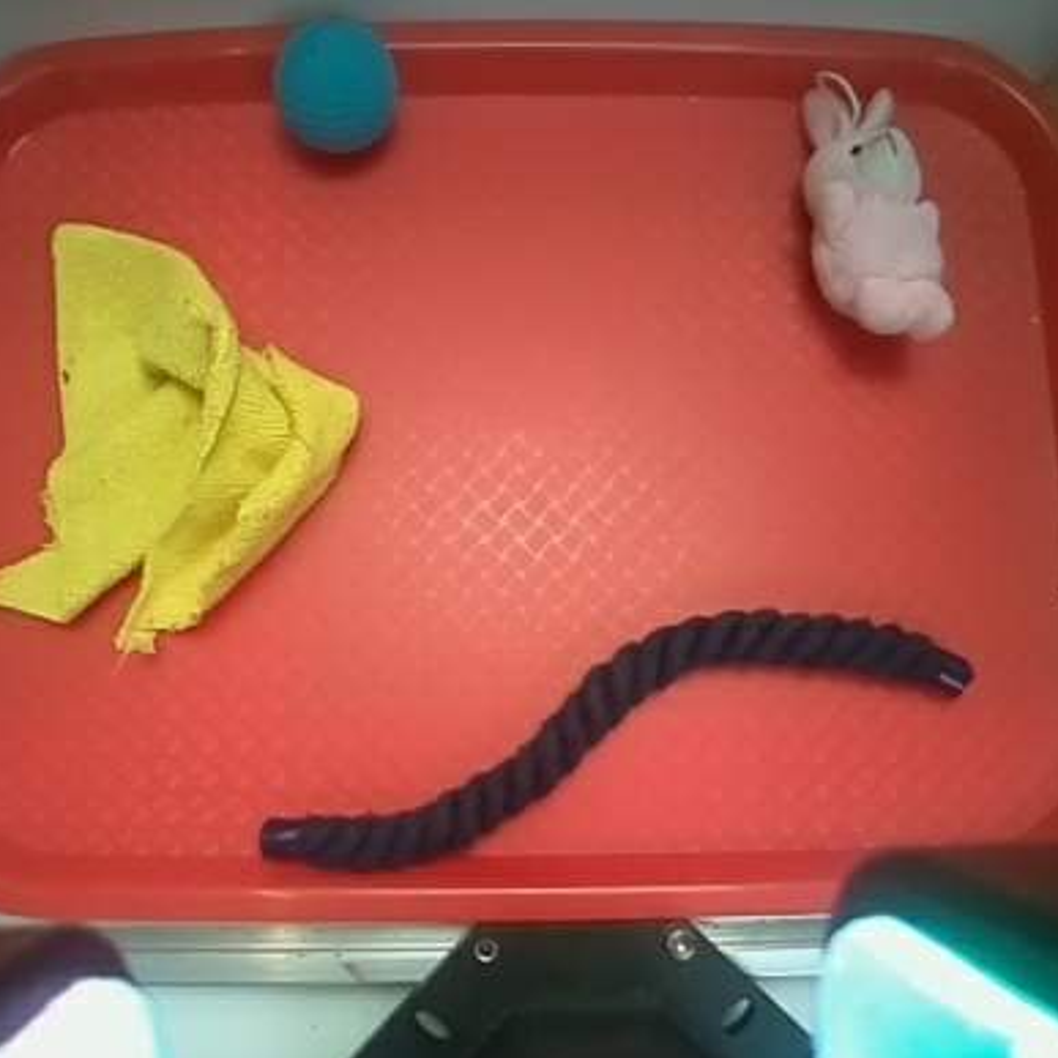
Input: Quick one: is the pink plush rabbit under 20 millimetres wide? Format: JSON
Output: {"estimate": false}
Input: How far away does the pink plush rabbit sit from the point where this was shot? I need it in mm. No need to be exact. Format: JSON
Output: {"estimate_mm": 272}
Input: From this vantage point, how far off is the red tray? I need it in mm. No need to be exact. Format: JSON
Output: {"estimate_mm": 272}
